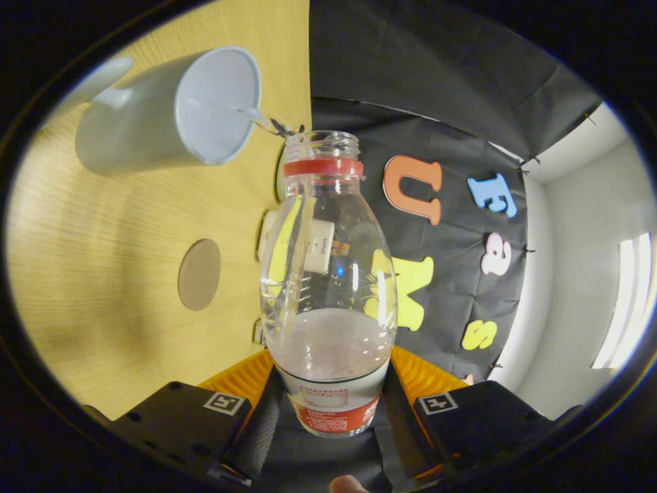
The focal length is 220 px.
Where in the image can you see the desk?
(94, 274)

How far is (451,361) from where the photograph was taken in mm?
894

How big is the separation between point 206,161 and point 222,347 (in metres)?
0.358

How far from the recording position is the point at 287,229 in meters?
0.089

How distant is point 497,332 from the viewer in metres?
0.970

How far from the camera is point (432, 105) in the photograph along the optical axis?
2.613 feet

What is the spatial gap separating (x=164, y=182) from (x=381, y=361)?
0.223 meters

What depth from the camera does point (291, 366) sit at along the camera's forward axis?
8.8 cm

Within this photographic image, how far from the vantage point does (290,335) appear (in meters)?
0.087

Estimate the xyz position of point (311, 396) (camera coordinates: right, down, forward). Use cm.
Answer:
(-0.9, 8.6, 8.8)

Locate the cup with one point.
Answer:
(175, 113)

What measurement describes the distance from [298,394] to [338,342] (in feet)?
0.161

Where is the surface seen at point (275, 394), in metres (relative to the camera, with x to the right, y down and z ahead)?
(-0.028, 0.088, 0.090)

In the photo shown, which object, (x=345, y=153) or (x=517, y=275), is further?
(x=517, y=275)

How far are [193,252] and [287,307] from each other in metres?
0.193

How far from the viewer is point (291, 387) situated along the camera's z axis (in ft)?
0.305

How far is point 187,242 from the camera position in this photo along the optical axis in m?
0.210

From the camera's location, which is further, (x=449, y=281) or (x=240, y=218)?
(x=449, y=281)

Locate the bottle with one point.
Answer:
(328, 287)

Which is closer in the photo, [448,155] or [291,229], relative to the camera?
[291,229]
